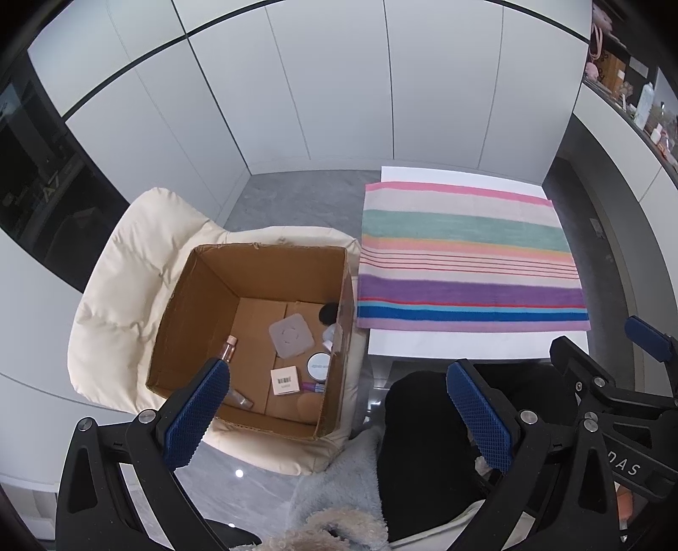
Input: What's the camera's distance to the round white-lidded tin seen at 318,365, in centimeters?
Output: 46.6 centimeters
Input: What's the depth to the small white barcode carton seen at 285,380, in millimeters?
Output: 467 millimeters
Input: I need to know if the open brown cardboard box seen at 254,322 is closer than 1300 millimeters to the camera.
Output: yes
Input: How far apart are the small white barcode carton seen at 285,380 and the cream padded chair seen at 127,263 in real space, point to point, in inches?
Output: 17.1 inches
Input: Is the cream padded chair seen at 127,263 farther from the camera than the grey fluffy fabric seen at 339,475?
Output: yes
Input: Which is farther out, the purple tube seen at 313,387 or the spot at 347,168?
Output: the spot at 347,168
